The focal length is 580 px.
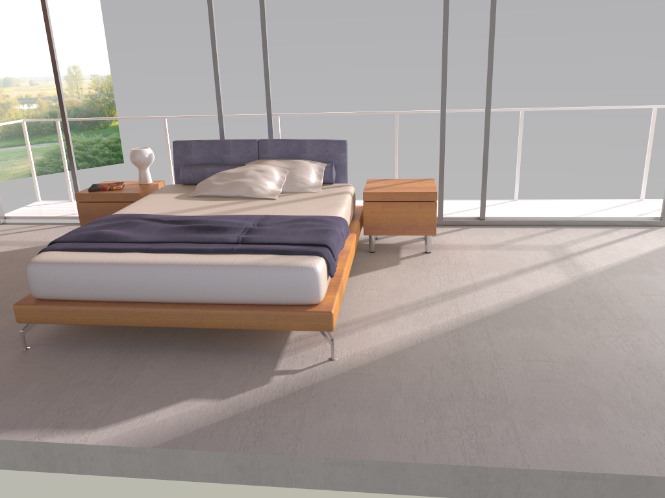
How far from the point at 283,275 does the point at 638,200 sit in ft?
15.7

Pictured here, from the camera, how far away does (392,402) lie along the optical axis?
9.56ft

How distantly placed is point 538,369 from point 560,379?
0.45ft

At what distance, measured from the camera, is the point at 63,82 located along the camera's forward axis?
22.3 metres

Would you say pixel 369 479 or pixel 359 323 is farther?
pixel 359 323

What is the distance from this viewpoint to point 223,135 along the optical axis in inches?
230

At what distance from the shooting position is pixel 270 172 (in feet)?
16.3

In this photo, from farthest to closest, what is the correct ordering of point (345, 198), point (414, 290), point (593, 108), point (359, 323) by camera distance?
point (593, 108)
point (345, 198)
point (414, 290)
point (359, 323)

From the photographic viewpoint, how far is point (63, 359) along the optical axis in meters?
3.45

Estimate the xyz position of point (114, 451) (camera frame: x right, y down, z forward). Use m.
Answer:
(-1.01, 0.94, 2.66)

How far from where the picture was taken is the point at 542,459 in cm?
247

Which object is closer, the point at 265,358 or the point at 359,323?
the point at 265,358

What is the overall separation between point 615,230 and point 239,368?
4.04 meters

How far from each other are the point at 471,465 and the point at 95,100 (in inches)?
952

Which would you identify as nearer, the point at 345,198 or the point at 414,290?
the point at 414,290

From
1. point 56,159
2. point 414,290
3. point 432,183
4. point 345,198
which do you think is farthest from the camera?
point 56,159

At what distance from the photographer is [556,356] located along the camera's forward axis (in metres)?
3.30

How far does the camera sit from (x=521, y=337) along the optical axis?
3.53 m

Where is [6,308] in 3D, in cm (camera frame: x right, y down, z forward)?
(-239, 44, 422)

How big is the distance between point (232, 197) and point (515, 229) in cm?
278

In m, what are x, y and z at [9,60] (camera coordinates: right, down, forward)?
(-11.72, -6.85, 20.90)

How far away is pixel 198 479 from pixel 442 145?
3990 mm

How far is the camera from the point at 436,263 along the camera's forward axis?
482cm
